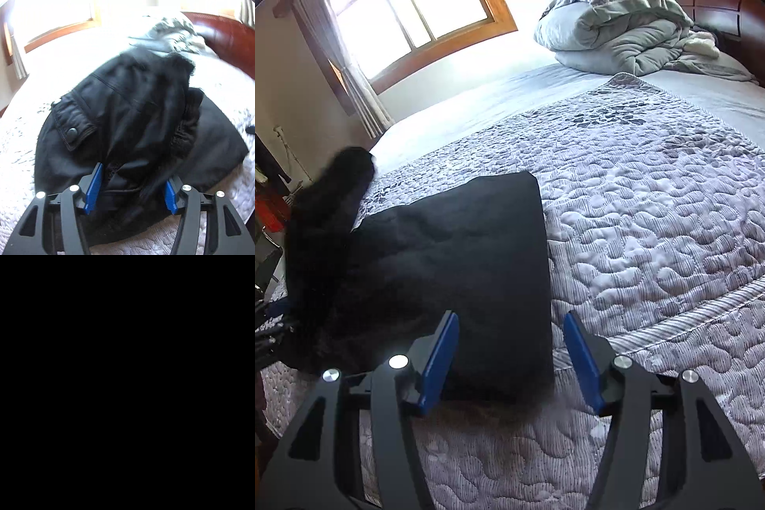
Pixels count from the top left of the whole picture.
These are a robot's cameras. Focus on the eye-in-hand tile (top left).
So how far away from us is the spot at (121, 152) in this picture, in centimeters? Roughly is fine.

about 11 centimeters

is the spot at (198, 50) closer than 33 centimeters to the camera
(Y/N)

N

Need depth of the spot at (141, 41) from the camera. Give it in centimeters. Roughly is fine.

about 91 centimeters

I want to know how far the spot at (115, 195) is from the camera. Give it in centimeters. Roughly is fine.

about 10 centimeters

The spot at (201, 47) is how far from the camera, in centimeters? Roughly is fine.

about 79 centimeters

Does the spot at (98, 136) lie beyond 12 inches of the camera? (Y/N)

N

